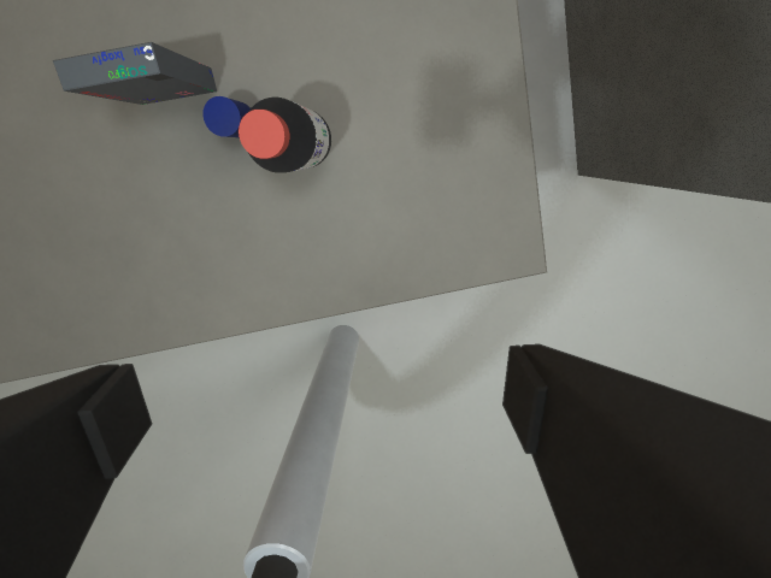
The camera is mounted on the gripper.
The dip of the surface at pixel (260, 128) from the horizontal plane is 0°.
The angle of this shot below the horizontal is 71°.
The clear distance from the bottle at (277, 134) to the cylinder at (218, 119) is 0.8 inches.
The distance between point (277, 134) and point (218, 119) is 4.4 inches.
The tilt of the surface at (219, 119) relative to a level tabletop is 0°.
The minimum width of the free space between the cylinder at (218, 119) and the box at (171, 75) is 0.5 inches.
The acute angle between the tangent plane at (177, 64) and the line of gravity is 0°.
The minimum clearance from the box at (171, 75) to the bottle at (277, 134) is 2.3 inches.
